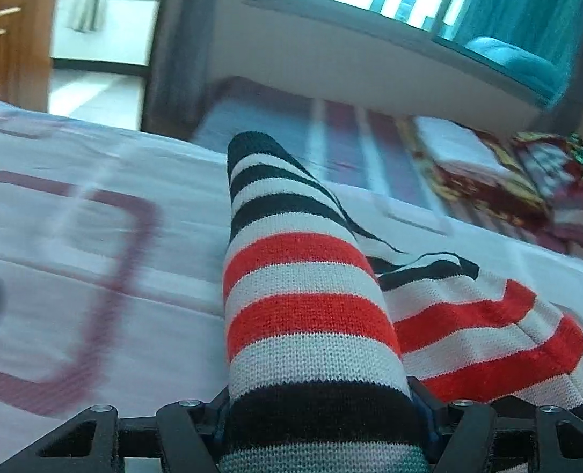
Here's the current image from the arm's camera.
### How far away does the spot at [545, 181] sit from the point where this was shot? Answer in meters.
1.42 m

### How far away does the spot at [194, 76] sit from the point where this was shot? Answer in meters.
1.70 m

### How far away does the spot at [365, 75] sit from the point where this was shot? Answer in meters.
1.76 m

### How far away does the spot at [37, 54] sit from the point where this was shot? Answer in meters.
1.71 m

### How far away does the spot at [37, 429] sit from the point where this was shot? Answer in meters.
0.20 m

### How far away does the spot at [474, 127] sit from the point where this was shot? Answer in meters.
1.84 m

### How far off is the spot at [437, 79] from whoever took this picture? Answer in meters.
1.74 m

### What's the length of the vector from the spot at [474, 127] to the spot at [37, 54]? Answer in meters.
2.34 m

